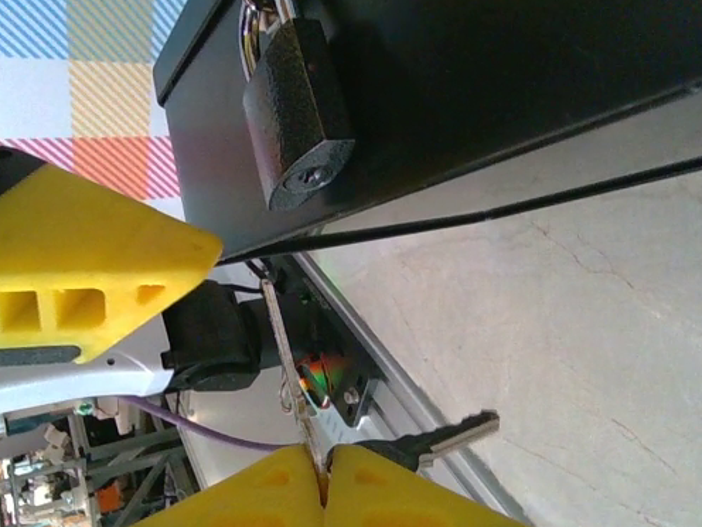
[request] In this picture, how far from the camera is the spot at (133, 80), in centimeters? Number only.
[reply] 61.0
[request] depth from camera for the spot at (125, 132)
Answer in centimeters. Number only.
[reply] 63.9
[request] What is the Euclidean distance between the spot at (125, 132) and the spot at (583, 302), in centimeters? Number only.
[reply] 55.1
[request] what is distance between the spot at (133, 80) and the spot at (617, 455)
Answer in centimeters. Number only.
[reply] 58.4
